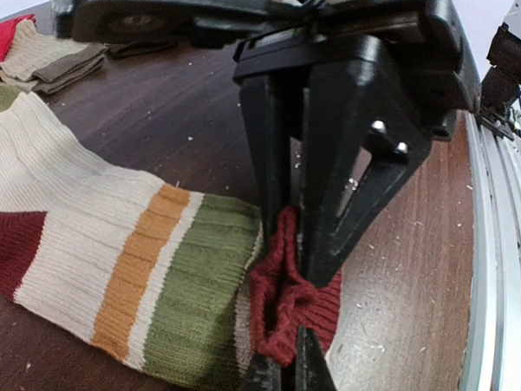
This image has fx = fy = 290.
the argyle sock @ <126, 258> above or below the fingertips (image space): above
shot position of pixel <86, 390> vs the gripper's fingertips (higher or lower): lower
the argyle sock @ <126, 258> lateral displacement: 65 mm to the left
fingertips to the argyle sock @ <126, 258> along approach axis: 19 mm
